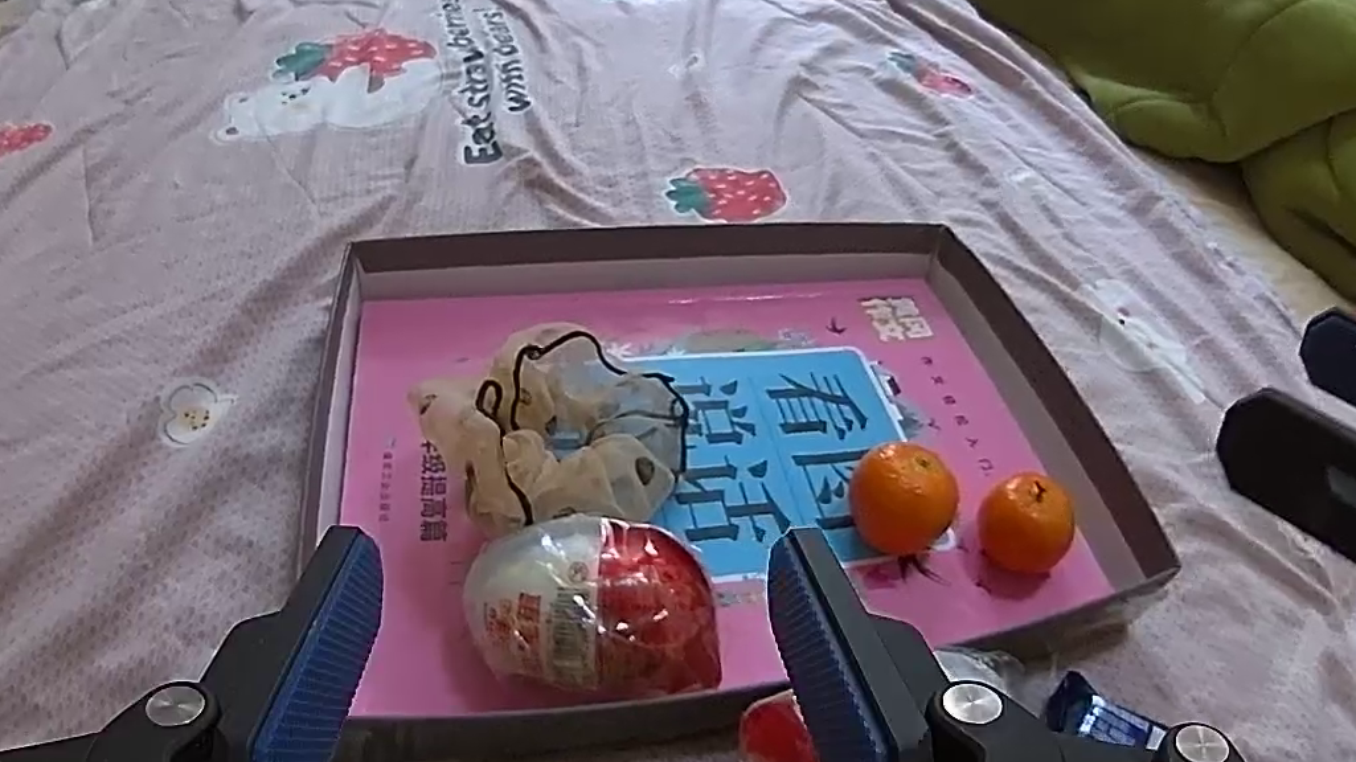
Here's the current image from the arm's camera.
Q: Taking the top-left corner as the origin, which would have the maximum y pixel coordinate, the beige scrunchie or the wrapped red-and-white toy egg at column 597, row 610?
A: the wrapped red-and-white toy egg
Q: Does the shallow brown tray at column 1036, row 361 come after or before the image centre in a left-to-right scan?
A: after
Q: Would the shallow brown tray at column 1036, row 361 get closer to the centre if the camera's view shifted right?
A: yes
